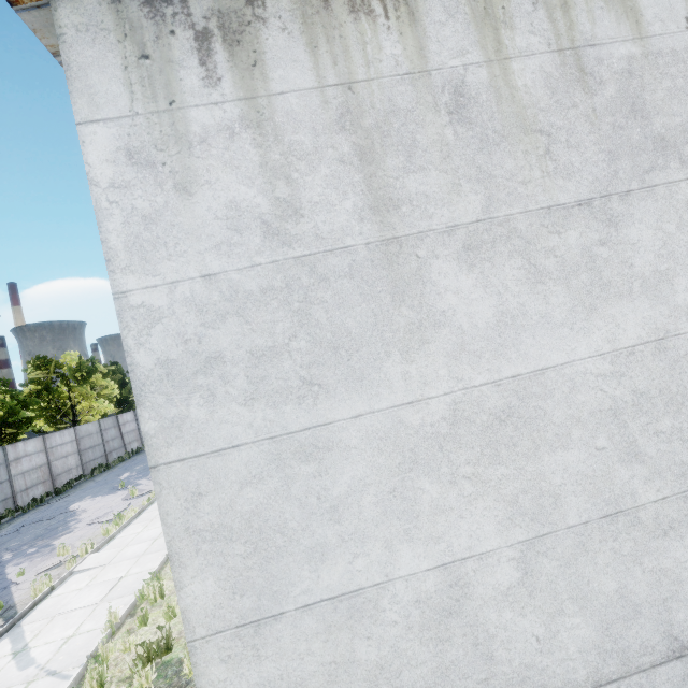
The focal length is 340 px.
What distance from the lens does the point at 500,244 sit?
2.98m

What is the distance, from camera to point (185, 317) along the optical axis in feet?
8.89

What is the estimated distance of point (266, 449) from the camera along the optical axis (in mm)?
2715

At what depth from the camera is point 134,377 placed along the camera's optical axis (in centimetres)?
265

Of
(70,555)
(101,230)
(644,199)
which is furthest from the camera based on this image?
(70,555)

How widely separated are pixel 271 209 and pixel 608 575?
13.7ft

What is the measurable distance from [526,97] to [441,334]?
7.48 ft

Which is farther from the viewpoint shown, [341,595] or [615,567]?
[615,567]

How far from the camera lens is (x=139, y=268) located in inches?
106

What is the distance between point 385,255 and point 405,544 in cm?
237

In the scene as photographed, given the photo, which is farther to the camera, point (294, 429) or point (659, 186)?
point (659, 186)

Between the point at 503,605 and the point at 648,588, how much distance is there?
1.30m

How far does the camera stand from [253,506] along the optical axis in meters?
2.68

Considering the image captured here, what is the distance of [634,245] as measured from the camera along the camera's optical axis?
3094 mm

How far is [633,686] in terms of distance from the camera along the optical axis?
2.89 metres

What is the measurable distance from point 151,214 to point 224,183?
0.63 m

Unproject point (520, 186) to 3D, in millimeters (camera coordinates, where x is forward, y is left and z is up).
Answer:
(3023, -1554, 1384)

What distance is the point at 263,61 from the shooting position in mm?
2871

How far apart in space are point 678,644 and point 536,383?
2540 mm

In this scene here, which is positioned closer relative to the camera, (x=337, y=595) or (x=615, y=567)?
(x=337, y=595)

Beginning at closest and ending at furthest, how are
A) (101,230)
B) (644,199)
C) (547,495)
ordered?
(101,230) < (547,495) < (644,199)

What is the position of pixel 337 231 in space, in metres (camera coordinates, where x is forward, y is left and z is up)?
(2.85, 0.06, 0.93)

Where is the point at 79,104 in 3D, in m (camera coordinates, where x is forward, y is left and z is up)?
(2.72, 2.09, 1.89)
